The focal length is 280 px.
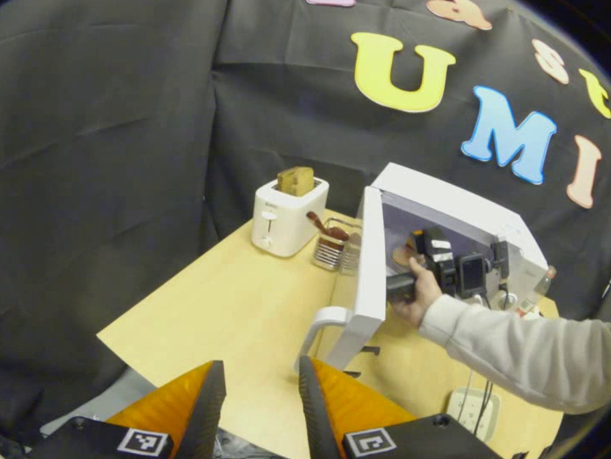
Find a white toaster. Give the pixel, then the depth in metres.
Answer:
(288, 214), 0.644 metres

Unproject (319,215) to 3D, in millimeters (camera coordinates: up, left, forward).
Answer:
(46, -43, 801)

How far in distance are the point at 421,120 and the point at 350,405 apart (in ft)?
3.215

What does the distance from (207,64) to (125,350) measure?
3.311ft

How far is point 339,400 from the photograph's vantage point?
0.095 m

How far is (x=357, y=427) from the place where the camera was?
7.3cm

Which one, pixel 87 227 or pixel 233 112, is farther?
pixel 233 112

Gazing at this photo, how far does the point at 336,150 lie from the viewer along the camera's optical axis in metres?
0.944

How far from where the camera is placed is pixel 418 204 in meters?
0.540

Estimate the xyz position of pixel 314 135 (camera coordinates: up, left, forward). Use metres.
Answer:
(0.386, -0.043, 0.928)

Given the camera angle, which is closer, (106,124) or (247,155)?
(106,124)

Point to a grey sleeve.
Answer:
(517,350)

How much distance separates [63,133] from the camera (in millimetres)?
419

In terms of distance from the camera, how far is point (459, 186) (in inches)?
35.62

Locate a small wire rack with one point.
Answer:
(330, 249)

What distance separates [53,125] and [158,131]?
13.99 inches

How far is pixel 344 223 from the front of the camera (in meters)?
0.750

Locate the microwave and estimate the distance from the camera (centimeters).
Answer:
[456,209], 55.4 centimeters

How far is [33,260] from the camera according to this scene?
43.5 centimetres

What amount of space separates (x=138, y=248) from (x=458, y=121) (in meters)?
1.246

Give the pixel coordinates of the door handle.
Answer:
(318, 332)

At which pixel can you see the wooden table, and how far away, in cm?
[227,311], 52.3 cm
